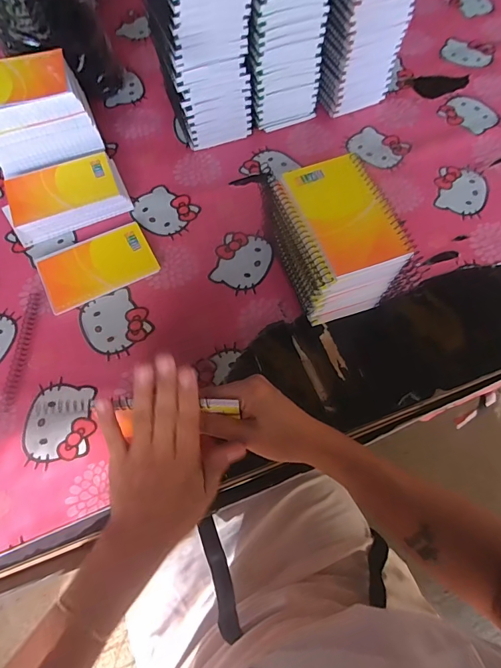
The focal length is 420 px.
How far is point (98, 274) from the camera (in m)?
0.500
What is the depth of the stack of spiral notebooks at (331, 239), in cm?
44.9
